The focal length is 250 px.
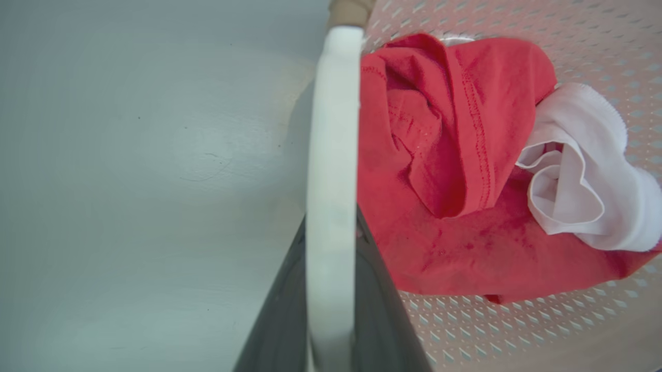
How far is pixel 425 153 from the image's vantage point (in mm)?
139

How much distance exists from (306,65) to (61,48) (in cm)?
16.6

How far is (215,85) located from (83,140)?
0.331 feet

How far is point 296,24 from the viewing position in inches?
7.15

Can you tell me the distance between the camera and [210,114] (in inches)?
7.22

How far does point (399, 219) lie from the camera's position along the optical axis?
160 mm

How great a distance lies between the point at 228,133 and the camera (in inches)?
7.44

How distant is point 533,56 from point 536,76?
13 mm

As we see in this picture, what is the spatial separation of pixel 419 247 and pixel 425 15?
0.438 ft

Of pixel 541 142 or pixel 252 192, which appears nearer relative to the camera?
pixel 541 142

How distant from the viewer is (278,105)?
193mm

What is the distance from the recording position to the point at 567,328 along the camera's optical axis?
0.181 metres

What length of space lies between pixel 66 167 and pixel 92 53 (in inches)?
3.20

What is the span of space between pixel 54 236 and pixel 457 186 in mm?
286

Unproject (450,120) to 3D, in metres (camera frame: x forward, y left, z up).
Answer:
(0.134, -0.063, 0.042)

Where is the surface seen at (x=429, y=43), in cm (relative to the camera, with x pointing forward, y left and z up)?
(13.6, -5.3, 8.5)

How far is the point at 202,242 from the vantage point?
0.665ft

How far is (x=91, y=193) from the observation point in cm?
17.7

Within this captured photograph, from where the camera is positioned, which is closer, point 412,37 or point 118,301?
point 412,37

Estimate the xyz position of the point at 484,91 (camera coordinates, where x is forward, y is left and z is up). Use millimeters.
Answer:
(137, -84, 60)
